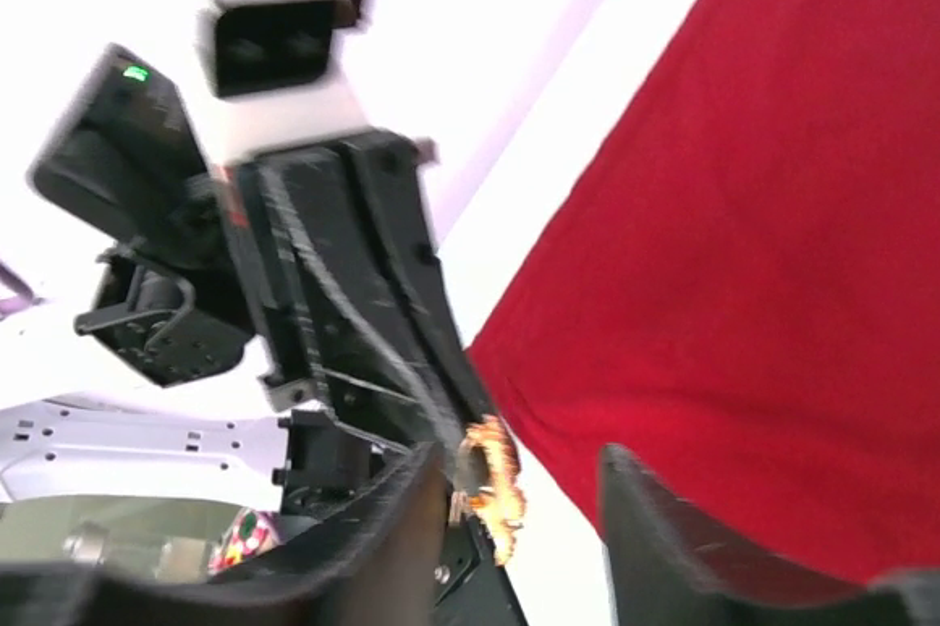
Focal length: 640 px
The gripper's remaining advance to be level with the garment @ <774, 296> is 20.1 cm.
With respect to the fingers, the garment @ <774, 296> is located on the right.
